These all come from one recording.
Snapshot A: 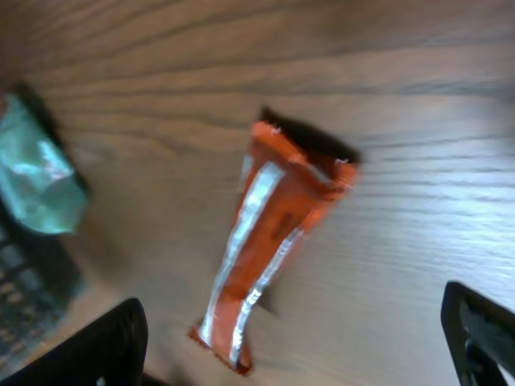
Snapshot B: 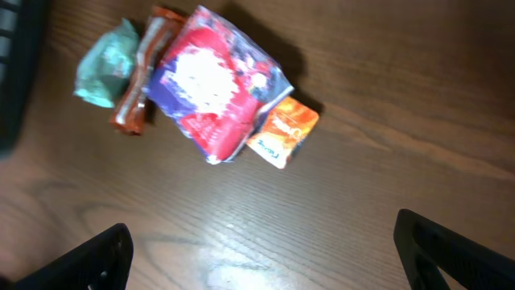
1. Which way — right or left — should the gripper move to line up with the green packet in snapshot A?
left
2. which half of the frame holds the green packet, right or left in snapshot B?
left
